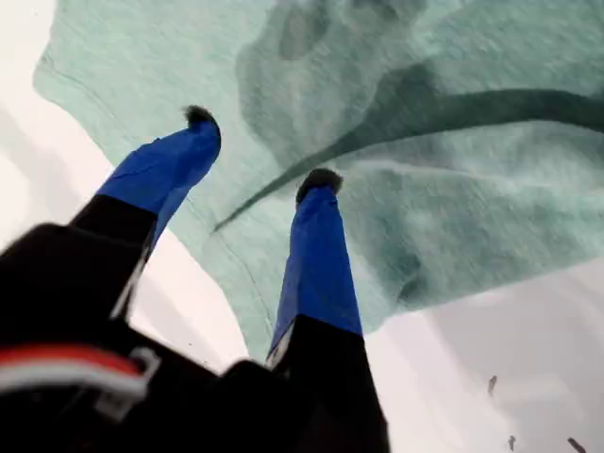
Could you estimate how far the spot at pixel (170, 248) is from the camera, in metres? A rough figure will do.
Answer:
About 0.30 metres from the camera.
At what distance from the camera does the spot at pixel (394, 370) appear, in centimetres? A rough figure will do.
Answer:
Around 25 centimetres.
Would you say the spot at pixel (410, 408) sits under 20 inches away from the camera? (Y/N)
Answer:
Y.
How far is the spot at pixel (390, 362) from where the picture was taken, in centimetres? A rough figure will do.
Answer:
Approximately 24 centimetres.
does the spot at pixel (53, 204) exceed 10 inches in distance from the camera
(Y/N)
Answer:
Y.
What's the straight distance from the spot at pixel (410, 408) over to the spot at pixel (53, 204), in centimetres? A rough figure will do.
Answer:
That's roughly 28 centimetres.
